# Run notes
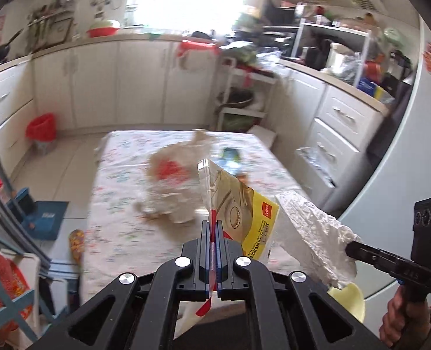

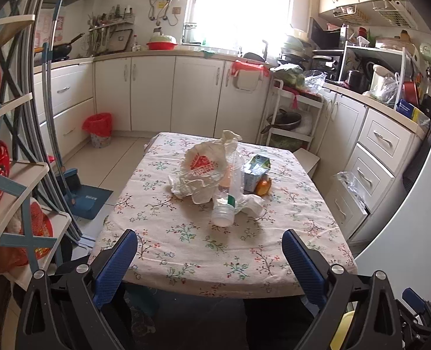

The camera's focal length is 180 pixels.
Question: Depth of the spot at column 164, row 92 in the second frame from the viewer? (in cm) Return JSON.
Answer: {"answer_cm": 128}

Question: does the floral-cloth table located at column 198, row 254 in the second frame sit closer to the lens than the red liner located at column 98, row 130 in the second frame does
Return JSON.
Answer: {"answer": true}

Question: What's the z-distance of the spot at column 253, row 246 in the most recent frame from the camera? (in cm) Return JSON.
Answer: {"answer_cm": 29}

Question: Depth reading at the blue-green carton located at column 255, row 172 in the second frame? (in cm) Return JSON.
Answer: {"answer_cm": 42}

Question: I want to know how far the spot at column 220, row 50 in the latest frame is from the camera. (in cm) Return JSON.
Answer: {"answer_cm": 152}

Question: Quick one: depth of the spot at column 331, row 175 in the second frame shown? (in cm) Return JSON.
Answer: {"answer_cm": 98}

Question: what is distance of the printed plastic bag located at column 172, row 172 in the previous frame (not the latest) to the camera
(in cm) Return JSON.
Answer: {"answer_cm": 32}

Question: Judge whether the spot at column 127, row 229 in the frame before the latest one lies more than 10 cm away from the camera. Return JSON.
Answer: {"answer": true}

